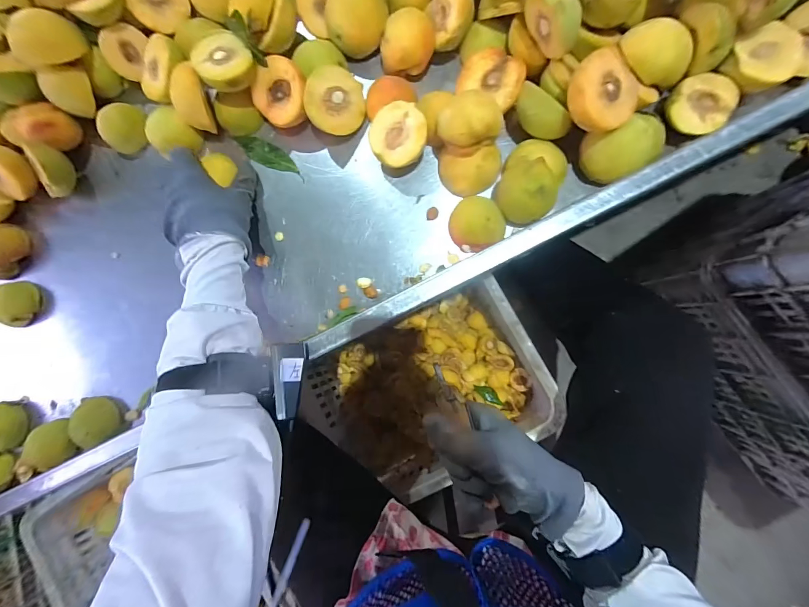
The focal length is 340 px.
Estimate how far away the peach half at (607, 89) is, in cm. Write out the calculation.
Opposite edges: (603, 47), (603, 133)
Physical size ≈ 7.9 cm
Apparent size = 133 - 47 = 86 px
Depth = focal length · physical size / apparent size = 340 · 7.9 / 86 = 31.2 cm
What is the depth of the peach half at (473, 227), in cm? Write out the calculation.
Opposite edges: (448, 224), (506, 224)
Physical size ≈ 6.2 cm
Apparent size = 506 - 448 = 58 px
Depth = focal length · physical size / apparent size = 340 · 6.2 / 58 = 36.3 cm
